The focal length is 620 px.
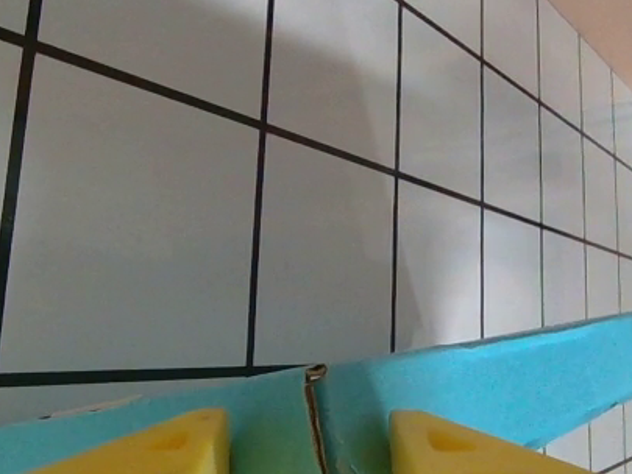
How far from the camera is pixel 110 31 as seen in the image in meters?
0.20

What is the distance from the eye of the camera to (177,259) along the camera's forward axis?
0.724ft

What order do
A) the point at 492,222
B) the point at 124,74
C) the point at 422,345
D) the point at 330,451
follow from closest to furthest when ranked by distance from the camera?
the point at 330,451 → the point at 124,74 → the point at 422,345 → the point at 492,222

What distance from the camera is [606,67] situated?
0.64 meters

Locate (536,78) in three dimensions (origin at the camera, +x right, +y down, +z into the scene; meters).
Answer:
(0.175, -0.126, 0.491)

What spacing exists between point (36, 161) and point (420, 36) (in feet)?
0.81

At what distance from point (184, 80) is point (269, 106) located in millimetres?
44

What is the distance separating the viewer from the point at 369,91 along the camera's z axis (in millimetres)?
316

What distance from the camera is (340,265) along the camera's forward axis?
0.29 m

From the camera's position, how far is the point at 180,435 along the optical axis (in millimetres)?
81

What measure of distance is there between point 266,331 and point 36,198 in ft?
0.35

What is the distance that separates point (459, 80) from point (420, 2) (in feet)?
0.19

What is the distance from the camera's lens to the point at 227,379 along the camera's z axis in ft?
0.78

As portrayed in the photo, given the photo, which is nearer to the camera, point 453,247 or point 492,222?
point 453,247

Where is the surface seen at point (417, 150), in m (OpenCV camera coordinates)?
(0.057, -0.049, 0.349)

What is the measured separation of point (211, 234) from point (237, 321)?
0.04m

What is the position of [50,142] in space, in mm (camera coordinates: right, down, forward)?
(-82, -29, 187)

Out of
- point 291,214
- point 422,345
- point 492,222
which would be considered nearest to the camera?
point 291,214

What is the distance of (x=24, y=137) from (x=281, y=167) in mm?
111

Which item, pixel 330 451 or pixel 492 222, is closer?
pixel 330 451

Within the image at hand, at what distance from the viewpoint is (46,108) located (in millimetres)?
186

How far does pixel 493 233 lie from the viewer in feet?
1.37

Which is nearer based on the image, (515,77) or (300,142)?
(300,142)
